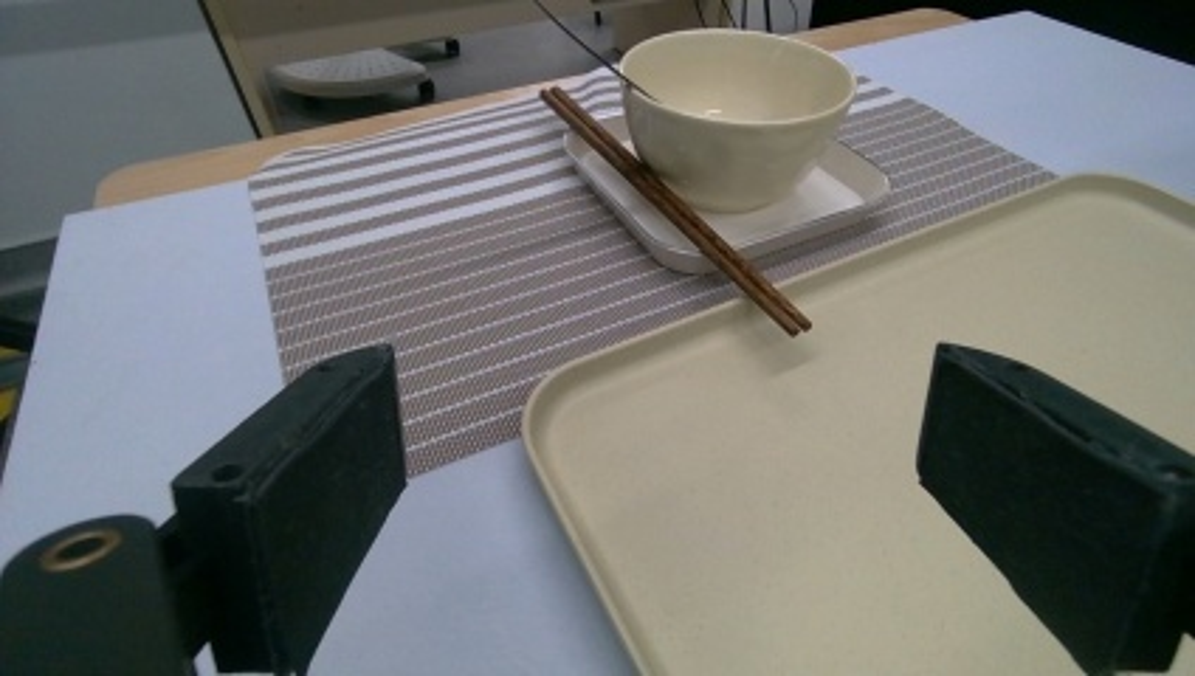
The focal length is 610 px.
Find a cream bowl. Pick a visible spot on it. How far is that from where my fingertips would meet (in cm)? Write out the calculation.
Where the fingertips would meet: at (650, 378), depth ≈ 11.4 cm
Cream bowl: at (762, 91), depth ≈ 36.2 cm
Forward = object depth - fingertip depth = 36.2 - 11.4 = 24.8 cm
Right of the fingertips ≈ 8.7 cm
Down from the fingertips ≈ -15.4 cm
Total distance = sqrt(forward^2 + right^2 + down^2) = sqrt(24.8^2 + 8.7^2 + (-15.4)^2) = 30.5 cm
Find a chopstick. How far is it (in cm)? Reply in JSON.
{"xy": [635, 173], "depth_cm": 32.5}
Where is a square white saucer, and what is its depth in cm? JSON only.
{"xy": [827, 204], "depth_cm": 34.3}
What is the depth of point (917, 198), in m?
0.35
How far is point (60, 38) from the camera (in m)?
1.03
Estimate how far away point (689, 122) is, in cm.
28.1
